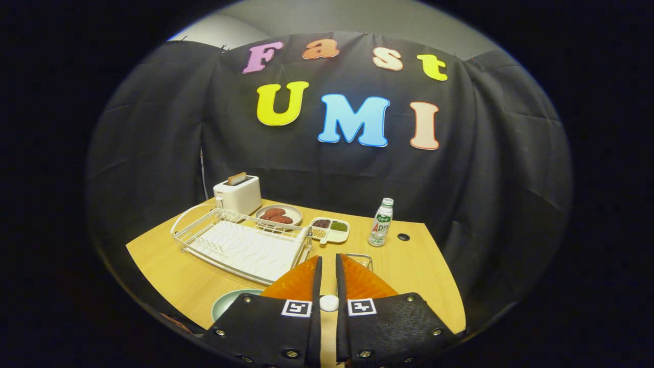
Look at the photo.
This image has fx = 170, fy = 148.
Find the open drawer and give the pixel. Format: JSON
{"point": null}

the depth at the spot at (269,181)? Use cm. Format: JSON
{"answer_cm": 91.3}

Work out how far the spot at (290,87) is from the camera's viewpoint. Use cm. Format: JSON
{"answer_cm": 72.8}

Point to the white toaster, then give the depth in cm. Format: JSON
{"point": [237, 192], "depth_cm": 56.5}

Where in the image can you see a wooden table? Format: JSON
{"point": [408, 276]}

